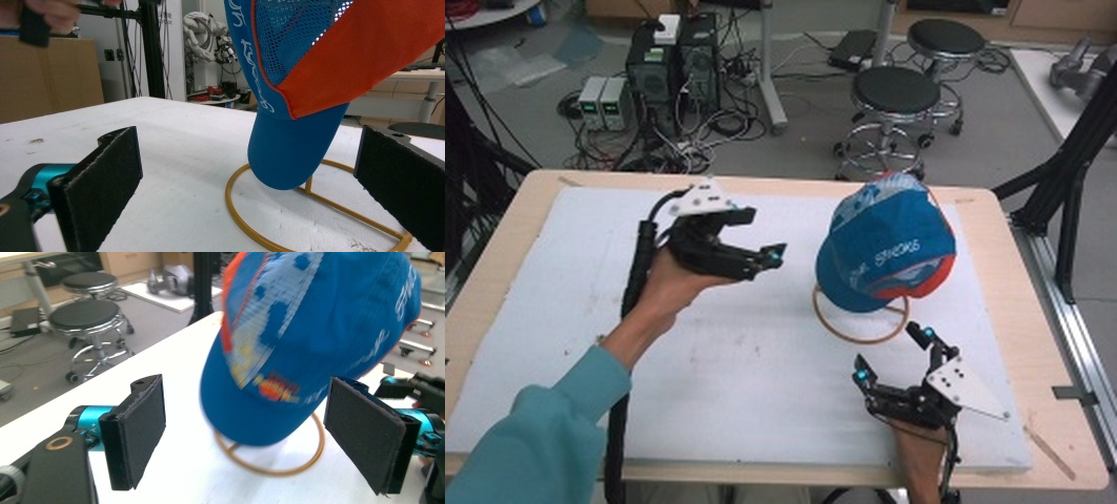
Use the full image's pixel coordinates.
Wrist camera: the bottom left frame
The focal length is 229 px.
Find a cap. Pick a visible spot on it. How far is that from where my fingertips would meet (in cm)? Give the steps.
Where the fingertips would meet: at (242, 392), depth ≈ 11.4 cm
Cap: at (315, 331), depth ≈ 16.7 cm
Ahead = object depth - fingertip depth = 16.7 - 11.4 = 5.3 cm
Right of the fingertips ≈ 5.8 cm
Down from the fingertips ≈ -4.2 cm
Straight-line distance = √(ahead² + right² + down²) = √(5.3² + 5.8² + (-4.2)²) = 8.9 cm
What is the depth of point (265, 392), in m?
0.224
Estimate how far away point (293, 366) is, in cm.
18.8
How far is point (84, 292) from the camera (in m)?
1.339
